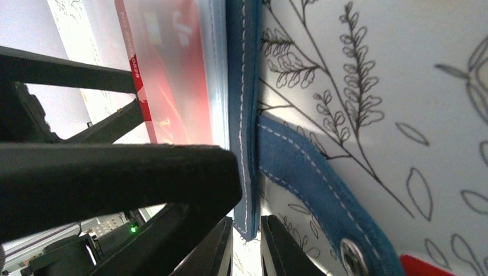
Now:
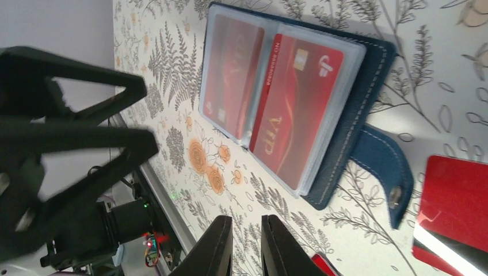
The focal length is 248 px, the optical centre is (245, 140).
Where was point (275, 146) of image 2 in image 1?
hidden
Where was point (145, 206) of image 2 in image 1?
[133, 230]
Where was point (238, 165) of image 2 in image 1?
hidden
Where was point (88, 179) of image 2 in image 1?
moved
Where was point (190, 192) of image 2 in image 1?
hidden
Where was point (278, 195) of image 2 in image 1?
hidden
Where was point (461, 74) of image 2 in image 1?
[440, 109]
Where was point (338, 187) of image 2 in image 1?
hidden
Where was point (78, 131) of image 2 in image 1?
moved
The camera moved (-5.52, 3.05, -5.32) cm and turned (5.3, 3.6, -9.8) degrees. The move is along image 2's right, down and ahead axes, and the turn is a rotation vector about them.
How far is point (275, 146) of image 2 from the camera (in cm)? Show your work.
In image 1: hidden, so can't triangulate
Depth by eye ~ 16.6 cm
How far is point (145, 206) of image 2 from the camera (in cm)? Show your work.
In image 1: (133, 230)
Lens distortion: small
Without the rotation = (133, 230) rotated by (-5.3, -3.6, 9.8) degrees = (92, 237)
Disparity in x = 92 - 145 = -53 px
Pixels from centre = 92 - 245 = -153 px
Depth = (focal length * move right - pixels from centre * move ahead) / disparity = (248 * (-5.52) - (-153) * (-5.32)) / (-53) = (-1368.96 - 813.96) / (-53) = -2182.92 / (-53) = 41.2 cm
